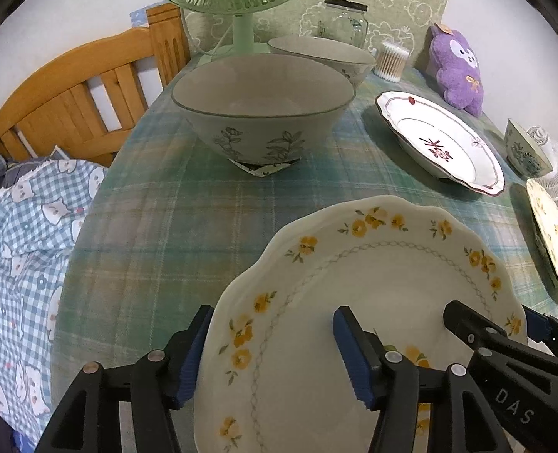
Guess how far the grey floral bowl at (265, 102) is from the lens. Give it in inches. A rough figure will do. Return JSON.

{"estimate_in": 7}

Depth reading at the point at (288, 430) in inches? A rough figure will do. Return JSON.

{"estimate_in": 3}

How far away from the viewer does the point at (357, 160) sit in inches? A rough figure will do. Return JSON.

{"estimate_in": 8}

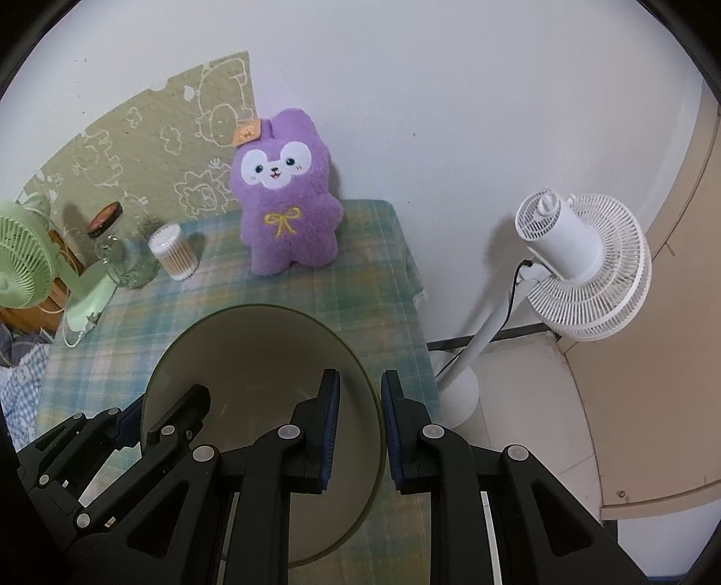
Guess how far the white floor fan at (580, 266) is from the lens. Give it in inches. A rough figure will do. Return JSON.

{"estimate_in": 13}

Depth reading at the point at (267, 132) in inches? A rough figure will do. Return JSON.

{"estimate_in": 12}

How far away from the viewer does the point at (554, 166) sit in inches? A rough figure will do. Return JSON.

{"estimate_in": 16}

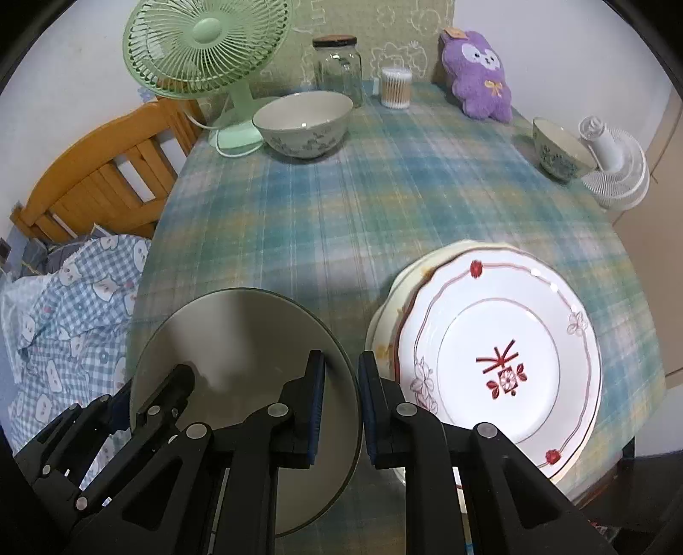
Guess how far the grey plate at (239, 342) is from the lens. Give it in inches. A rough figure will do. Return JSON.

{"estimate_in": 6}

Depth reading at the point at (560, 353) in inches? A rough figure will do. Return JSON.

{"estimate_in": 6}

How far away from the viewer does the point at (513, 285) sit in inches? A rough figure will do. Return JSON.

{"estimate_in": 7}

